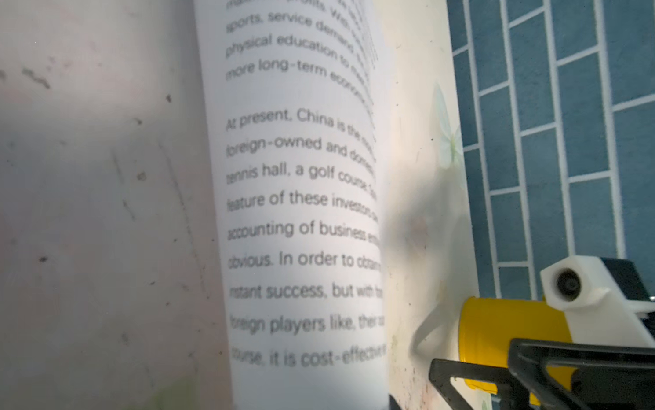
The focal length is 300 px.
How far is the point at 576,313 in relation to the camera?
0.657ft

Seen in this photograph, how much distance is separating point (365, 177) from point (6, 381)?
0.330 ft

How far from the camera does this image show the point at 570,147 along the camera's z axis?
36.9 cm

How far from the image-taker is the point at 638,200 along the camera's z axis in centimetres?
33.4

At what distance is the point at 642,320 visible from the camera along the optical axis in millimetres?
182

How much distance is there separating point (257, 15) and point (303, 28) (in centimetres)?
1.2

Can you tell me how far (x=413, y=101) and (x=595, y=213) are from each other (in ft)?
0.877

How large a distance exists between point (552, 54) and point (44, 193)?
0.486 meters

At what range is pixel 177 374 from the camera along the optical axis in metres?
0.093

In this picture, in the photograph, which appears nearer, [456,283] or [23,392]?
[23,392]

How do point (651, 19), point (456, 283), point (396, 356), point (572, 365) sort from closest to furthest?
1. point (572, 365)
2. point (396, 356)
3. point (456, 283)
4. point (651, 19)

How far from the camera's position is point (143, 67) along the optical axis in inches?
3.94

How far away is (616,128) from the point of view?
1.132 feet

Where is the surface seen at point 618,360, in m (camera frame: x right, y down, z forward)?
(0.138, 0.068, 0.138)

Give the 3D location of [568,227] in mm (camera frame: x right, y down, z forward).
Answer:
(294, 27, 371)

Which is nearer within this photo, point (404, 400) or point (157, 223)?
point (157, 223)

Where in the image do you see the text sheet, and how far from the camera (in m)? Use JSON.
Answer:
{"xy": [302, 223], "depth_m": 0.063}

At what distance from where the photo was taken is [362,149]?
0.082 m
